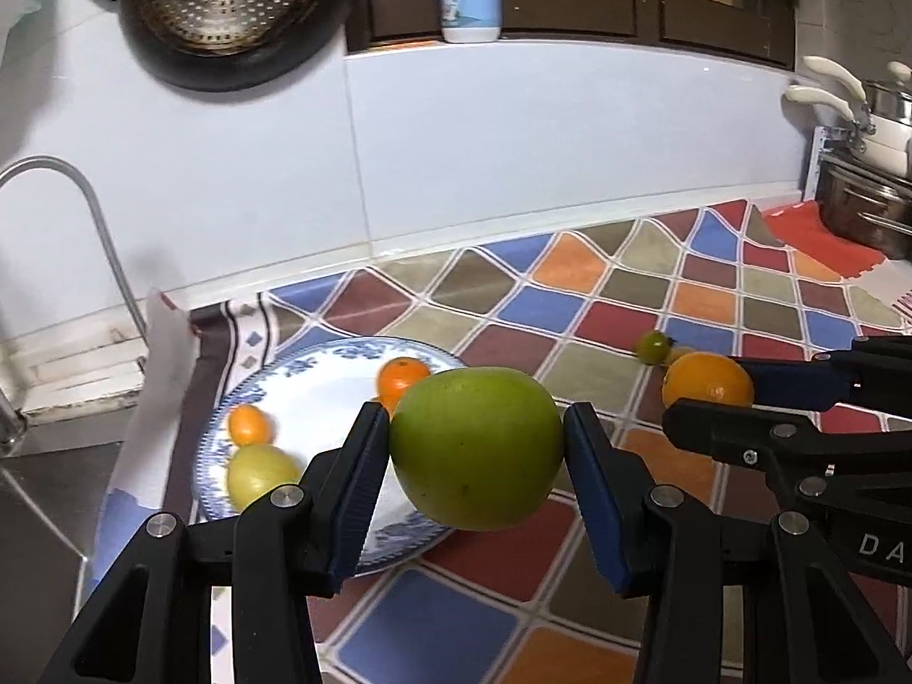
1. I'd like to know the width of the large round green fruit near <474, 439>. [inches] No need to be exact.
2 inches.
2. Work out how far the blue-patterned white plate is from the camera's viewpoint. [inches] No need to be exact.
13 inches.
